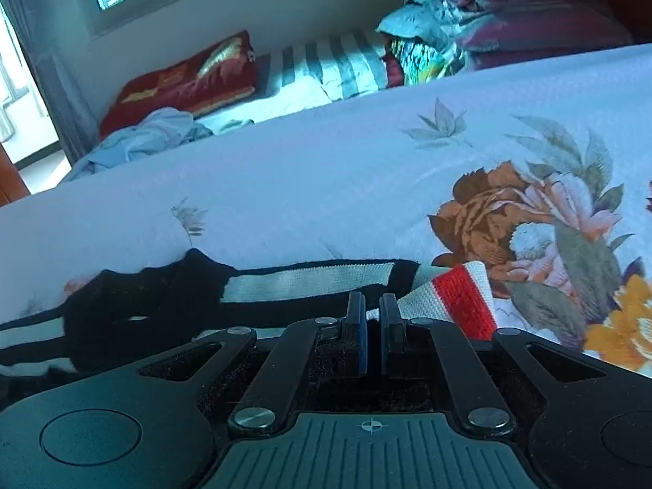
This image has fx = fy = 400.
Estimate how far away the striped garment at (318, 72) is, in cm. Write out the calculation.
True size ~ 40.3 cm
Edges: (268, 84), (381, 57)
Size in pixels = sqrt((381 - 268)**2 + (84 - 57)**2) = 116 px
Depth = focal length * true size / size in pixels = 400 * 40.3 / 116 = 139.0 cm
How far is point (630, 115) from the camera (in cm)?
30.3
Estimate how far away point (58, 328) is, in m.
0.235
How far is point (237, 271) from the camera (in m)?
0.254
